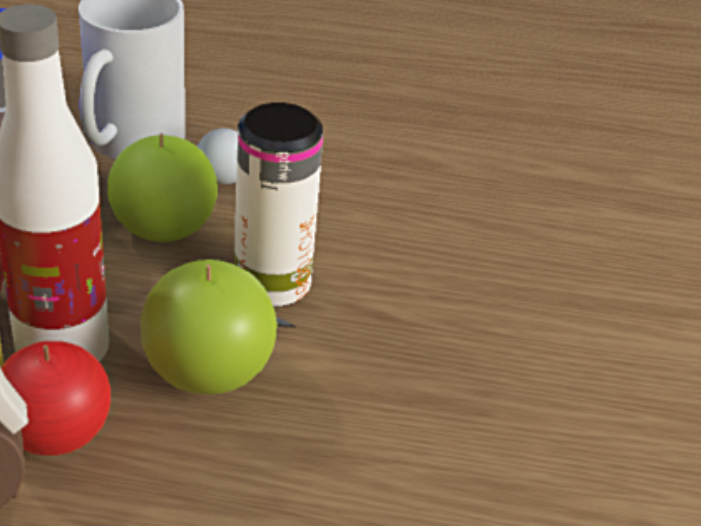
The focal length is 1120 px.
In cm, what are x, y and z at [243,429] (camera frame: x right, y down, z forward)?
(-6.4, 10.0, 67.1)

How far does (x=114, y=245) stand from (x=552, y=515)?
0.356m

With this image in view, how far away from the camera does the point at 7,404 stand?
0.491 meters

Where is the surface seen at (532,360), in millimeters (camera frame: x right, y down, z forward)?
(119, 64, 739)

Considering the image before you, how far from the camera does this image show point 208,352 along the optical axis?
0.642 meters

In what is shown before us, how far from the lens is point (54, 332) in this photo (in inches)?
26.23

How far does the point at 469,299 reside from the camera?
2.562 ft

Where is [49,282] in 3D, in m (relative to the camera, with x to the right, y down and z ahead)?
(-0.174, 0.011, 0.641)

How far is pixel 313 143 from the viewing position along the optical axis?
0.680 m

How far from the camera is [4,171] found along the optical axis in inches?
23.67

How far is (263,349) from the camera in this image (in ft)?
2.173

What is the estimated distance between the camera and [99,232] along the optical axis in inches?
25.66

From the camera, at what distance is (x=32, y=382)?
0.606 metres

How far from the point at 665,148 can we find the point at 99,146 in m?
0.467
